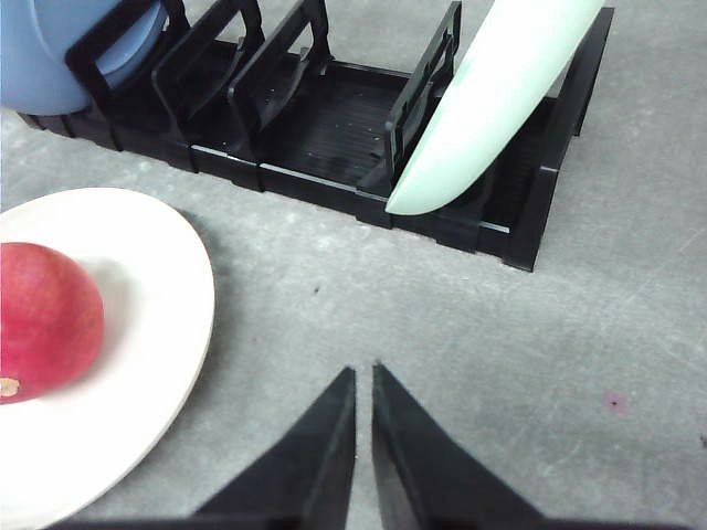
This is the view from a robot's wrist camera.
The z-distance from the camera to the point at (561, 326) is 251 mm.
Between the point at (633, 427) and the point at (463, 154), the one that comes first in depth is the point at (463, 154).
Depth comparison of the point at (679, 374) and the point at (143, 293): the farther is the point at (143, 293).
The 3D distance between the point at (561, 326) and the point at (580, 318) comes to 10 mm.
The point at (228, 368) is at a depth of 266 mm.
Measured from the camera, the point at (580, 318) is 252 mm away.
The 3D distance between the point at (633, 427) and the point at (463, 154) comes to 147 mm.
Between the point at (228, 368) and the point at (143, 293), the distance is 78 mm.
